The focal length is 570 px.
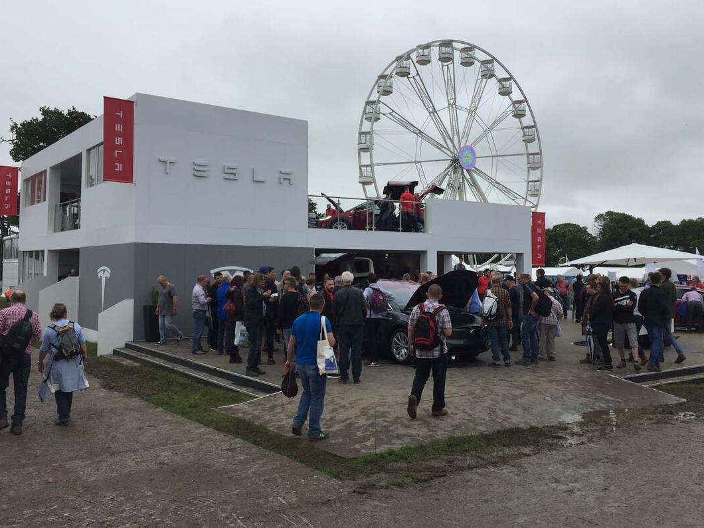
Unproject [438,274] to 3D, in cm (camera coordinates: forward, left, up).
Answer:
(2047, -311, -38)

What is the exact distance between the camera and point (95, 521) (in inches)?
163

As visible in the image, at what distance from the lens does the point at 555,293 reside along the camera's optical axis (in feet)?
66.1

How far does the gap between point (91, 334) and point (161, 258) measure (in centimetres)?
397

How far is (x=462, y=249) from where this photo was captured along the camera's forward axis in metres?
19.2

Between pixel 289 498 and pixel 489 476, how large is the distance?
1804mm

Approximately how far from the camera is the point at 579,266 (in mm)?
23320

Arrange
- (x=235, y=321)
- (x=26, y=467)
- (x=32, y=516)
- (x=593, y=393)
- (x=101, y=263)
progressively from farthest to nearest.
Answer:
1. (x=101, y=263)
2. (x=235, y=321)
3. (x=593, y=393)
4. (x=26, y=467)
5. (x=32, y=516)

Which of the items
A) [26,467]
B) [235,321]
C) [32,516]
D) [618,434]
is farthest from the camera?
[235,321]

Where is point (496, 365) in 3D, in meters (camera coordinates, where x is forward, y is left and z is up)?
(10.10, -2.58, -1.81)

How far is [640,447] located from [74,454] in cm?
587

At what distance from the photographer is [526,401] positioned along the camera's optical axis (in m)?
7.71

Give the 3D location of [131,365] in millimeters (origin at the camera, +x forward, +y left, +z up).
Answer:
(11558, 4449, -2049)

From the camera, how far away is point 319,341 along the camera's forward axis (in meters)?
6.06

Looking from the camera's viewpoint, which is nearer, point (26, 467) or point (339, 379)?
point (26, 467)

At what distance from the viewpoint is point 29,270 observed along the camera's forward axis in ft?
76.4

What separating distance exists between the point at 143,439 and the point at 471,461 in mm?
3630

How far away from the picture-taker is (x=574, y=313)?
2013cm

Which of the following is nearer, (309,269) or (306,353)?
(306,353)

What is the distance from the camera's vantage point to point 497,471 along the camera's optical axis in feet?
17.0

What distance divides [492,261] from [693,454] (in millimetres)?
18063

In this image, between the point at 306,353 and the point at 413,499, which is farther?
the point at 306,353

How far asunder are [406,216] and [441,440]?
12483 millimetres
